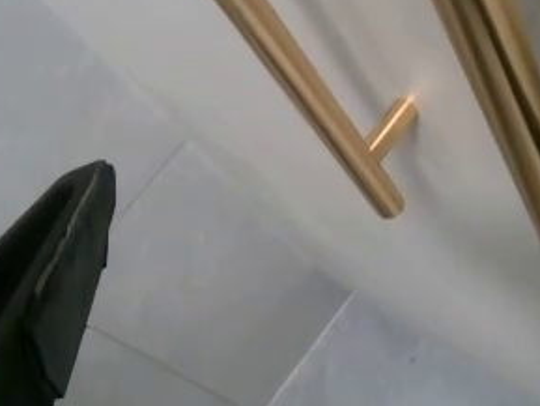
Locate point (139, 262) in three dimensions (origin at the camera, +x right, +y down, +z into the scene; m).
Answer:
(-0.127, 0.059, 0.613)

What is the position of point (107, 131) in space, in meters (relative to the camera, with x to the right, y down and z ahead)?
(-0.141, -0.062, 0.543)

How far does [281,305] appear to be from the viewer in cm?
74.0

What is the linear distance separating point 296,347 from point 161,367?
0.183 meters

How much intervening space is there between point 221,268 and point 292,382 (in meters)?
0.230

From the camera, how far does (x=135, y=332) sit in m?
0.645

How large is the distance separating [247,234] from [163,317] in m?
0.124

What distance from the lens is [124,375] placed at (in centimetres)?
65.8

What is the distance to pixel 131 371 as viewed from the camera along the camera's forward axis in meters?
0.663

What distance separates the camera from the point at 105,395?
0.656 m

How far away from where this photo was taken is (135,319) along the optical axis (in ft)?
2.094

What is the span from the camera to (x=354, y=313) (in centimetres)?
81.8

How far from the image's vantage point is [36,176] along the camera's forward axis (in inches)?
20.73

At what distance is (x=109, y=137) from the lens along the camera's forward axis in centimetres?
54.5

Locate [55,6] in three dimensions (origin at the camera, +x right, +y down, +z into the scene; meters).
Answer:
(-0.164, -0.151, 0.475)
